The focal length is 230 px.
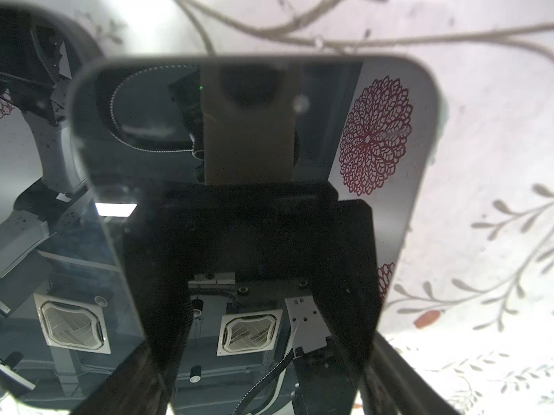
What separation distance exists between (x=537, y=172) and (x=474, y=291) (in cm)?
4.4

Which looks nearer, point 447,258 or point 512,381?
point 447,258

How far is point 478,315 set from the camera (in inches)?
3.86

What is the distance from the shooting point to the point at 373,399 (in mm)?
81

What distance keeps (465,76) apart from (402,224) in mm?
42

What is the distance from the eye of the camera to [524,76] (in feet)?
0.21

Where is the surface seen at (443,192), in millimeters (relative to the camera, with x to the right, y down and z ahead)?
(52, -5, 76)

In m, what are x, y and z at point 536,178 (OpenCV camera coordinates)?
(0.079, -0.008, 0.075)

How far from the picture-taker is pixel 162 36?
5.6 cm

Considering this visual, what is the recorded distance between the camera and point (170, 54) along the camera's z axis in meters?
0.06

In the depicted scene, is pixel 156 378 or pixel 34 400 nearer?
pixel 156 378

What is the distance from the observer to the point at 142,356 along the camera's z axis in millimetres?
71

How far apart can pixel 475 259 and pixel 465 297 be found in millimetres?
17

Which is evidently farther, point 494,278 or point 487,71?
point 494,278

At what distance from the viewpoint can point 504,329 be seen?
0.10 m

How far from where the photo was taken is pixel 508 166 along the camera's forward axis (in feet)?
0.24

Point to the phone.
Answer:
[259,125]

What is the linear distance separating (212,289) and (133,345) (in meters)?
0.05
